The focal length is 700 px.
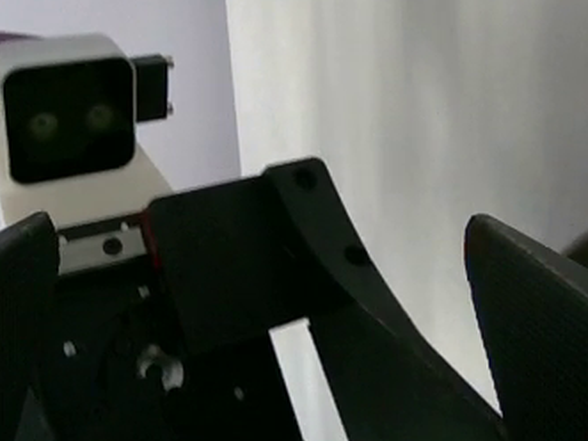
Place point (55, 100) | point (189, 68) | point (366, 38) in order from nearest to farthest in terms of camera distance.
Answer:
1. point (55, 100)
2. point (366, 38)
3. point (189, 68)

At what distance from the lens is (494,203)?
24.9 cm

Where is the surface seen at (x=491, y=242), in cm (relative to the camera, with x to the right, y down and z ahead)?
(3.8, 0.4, 13.8)

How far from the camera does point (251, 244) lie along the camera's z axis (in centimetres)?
22.7

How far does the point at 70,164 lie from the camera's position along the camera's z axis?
0.23m

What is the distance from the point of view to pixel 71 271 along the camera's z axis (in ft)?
0.69

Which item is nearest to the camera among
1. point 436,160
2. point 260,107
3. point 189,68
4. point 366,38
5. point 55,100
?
point 55,100

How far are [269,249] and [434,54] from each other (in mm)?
110

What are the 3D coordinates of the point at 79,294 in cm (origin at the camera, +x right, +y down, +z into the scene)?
(-6.5, 2.2, 21.2)

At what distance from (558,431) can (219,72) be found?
62.5cm

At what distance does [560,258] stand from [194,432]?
0.428 feet

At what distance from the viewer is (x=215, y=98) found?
0.70m

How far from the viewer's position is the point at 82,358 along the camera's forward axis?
20.2cm

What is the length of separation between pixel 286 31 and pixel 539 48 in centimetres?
30.2

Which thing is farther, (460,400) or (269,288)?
(269,288)

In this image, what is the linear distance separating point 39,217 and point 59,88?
0.08m

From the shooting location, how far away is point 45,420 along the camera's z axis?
0.522ft

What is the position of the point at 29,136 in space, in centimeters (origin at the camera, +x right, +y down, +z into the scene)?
(-8.3, -2.7, 21.4)

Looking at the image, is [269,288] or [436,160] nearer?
[269,288]

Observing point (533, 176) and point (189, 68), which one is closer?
point (533, 176)

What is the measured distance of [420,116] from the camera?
29.8cm

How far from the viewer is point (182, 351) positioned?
0.22m
